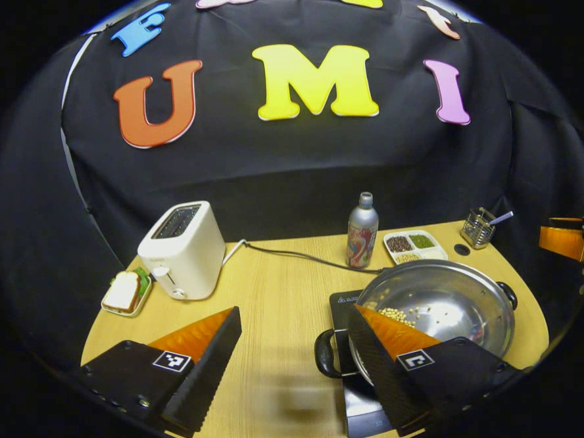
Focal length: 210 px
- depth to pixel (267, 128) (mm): 463
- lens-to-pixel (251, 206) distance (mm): 563
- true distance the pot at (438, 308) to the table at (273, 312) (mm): 273
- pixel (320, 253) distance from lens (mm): 454
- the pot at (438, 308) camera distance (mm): 241
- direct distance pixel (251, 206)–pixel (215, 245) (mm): 189
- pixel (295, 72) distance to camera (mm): 387
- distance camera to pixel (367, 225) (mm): 351
